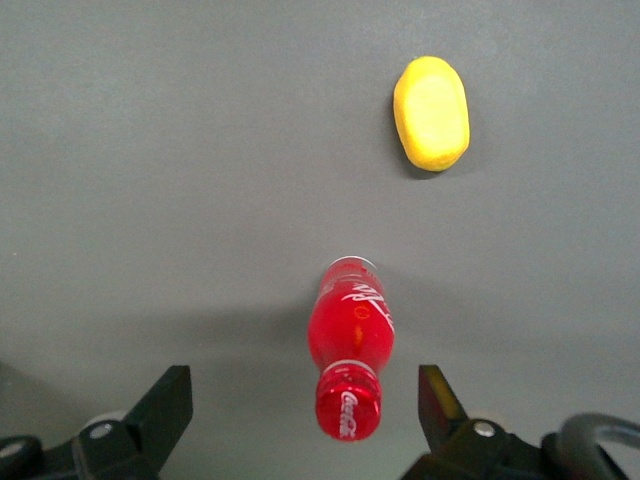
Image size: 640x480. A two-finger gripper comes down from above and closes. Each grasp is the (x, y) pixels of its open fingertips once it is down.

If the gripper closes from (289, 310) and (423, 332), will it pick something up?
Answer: No

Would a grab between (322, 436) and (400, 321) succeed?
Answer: Yes

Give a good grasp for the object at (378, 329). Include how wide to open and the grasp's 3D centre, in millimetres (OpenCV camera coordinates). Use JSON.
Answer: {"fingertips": [[300, 431], [397, 310]], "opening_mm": 74, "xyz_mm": [10, 61, 175]}

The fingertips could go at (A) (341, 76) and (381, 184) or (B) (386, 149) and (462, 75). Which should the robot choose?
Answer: B

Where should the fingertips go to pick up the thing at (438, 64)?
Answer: [[381, 129], [470, 108]]

